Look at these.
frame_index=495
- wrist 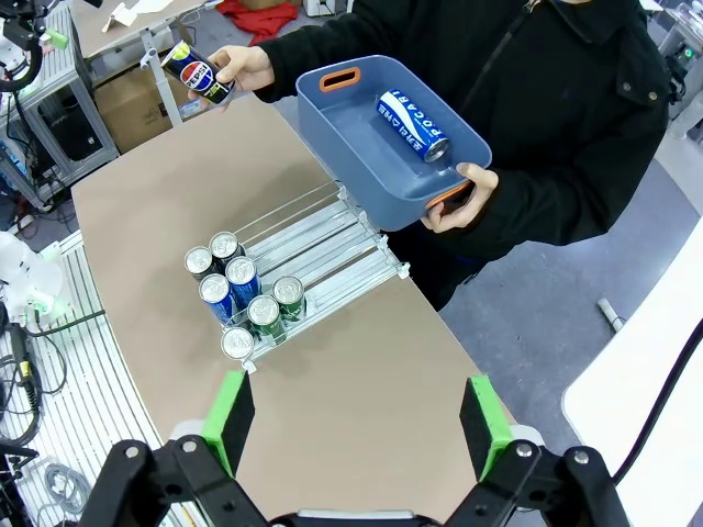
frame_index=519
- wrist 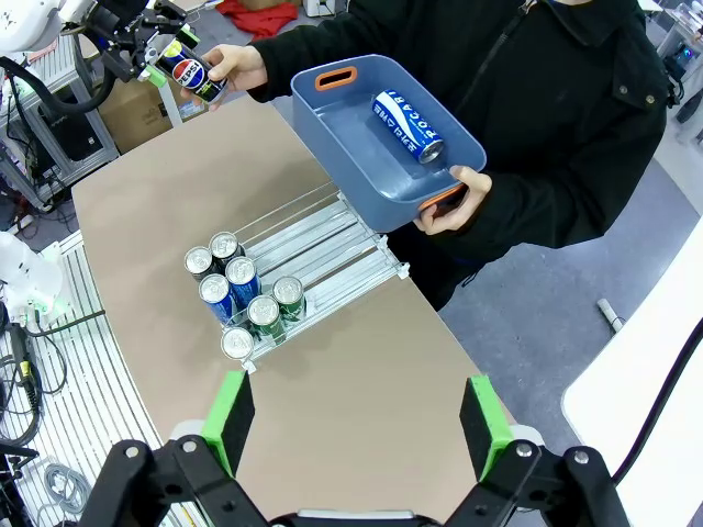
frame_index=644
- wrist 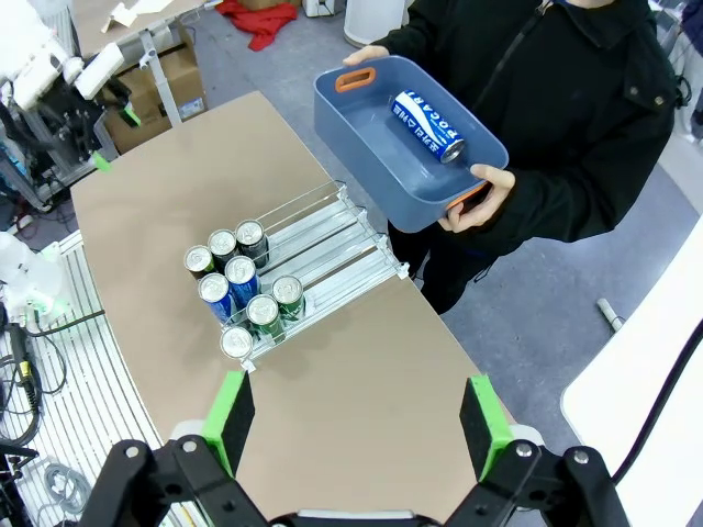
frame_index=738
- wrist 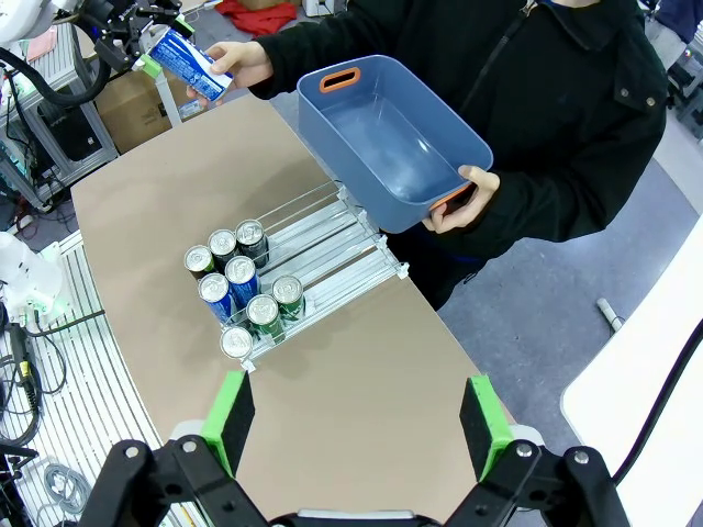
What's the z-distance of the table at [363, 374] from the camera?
72.9 cm.
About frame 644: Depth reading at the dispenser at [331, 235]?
83.8 cm.
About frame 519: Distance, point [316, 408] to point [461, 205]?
43.9 cm.
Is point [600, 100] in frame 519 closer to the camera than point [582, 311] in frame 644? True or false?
True.
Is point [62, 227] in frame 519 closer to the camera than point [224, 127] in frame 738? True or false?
False.
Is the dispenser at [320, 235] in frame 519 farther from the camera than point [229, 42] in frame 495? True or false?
False.
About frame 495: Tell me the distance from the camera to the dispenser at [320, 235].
83.6 cm.
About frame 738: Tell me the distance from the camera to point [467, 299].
179.4 cm.
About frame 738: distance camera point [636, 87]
43.1 cm.
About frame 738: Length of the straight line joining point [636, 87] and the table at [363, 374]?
68.9 cm.
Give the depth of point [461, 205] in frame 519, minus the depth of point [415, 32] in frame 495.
-8.4 cm.
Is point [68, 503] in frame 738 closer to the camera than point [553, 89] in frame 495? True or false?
False.
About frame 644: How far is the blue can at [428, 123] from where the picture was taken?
61.2 cm.
